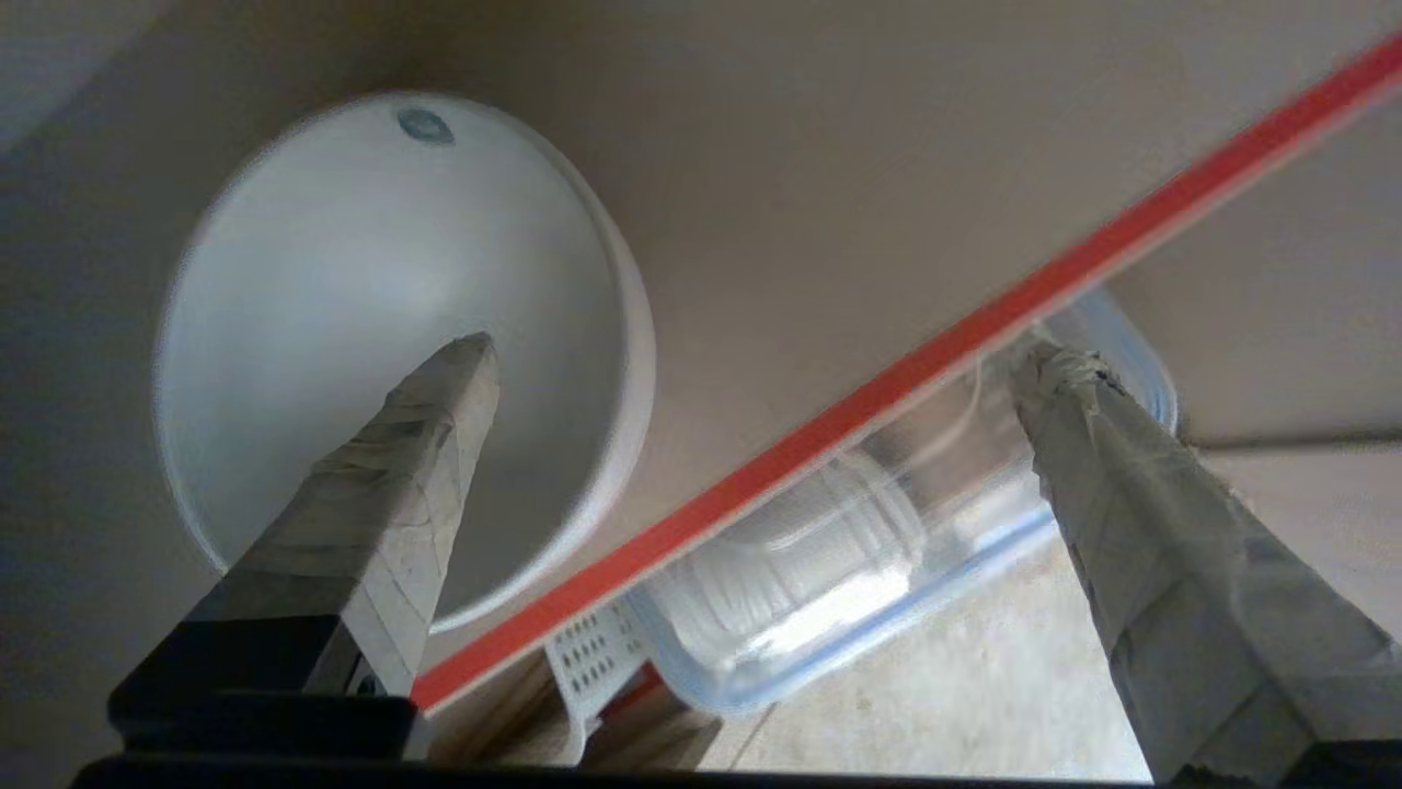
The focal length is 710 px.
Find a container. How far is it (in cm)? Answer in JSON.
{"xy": [917, 513], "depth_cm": 37.6}
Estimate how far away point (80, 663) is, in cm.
24.8
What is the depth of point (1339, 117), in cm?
16.3
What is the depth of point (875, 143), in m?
0.192
